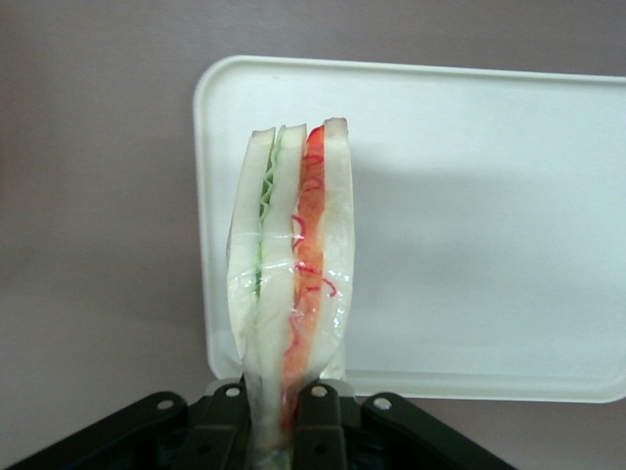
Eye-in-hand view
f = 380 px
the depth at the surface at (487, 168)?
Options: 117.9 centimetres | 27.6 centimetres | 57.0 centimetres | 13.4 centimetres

27.6 centimetres

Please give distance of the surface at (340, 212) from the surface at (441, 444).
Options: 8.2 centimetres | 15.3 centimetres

8.2 centimetres

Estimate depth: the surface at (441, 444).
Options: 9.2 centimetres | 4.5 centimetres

9.2 centimetres

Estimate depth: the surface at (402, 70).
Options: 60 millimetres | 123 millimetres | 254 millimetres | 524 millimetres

254 millimetres

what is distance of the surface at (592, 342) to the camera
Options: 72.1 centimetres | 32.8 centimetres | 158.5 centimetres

32.8 centimetres

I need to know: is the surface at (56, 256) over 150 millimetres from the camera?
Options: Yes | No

Yes

